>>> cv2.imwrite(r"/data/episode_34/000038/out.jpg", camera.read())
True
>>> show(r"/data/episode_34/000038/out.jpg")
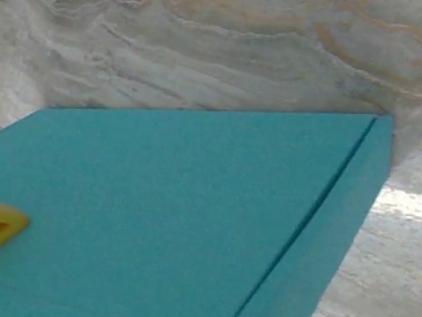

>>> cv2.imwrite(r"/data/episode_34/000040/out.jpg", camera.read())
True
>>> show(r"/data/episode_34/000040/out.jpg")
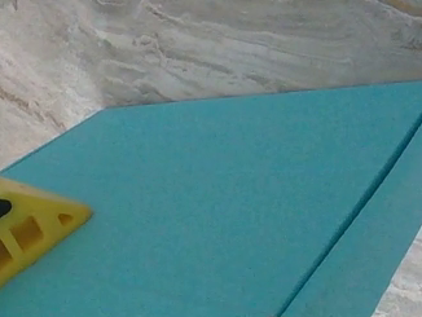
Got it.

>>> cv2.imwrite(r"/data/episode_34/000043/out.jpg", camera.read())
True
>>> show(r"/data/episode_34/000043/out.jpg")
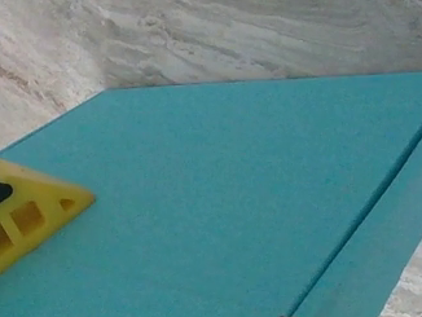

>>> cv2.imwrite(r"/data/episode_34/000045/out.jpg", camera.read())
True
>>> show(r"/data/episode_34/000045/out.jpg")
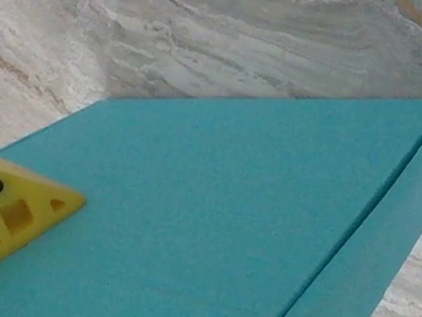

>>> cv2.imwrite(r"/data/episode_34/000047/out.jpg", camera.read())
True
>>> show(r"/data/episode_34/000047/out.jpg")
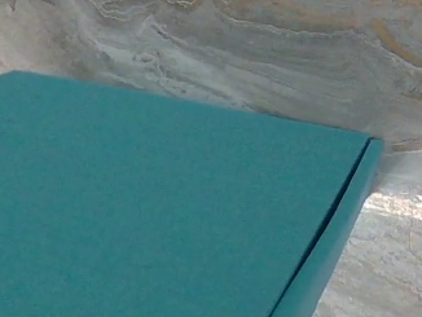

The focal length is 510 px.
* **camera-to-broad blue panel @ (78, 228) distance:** 148 millimeters
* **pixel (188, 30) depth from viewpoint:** 248 millimeters
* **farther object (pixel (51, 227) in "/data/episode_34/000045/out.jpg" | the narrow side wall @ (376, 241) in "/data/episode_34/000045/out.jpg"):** pixel (51, 227) in "/data/episode_34/000045/out.jpg"
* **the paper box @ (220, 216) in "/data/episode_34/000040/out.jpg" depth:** 146 millimeters
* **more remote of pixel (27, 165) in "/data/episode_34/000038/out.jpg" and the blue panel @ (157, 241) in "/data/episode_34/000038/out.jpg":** pixel (27, 165) in "/data/episode_34/000038/out.jpg"
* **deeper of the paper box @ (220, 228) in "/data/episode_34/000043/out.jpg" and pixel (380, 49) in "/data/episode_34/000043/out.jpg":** pixel (380, 49) in "/data/episode_34/000043/out.jpg"
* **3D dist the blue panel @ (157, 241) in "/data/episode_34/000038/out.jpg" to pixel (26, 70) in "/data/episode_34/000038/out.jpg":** 193 millimeters
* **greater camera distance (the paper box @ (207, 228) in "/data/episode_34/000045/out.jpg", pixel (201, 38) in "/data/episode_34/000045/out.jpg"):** pixel (201, 38) in "/data/episode_34/000045/out.jpg"
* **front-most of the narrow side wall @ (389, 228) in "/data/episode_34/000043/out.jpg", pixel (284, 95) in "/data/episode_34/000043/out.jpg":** the narrow side wall @ (389, 228) in "/data/episode_34/000043/out.jpg"
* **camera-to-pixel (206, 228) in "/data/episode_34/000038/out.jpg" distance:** 150 millimeters
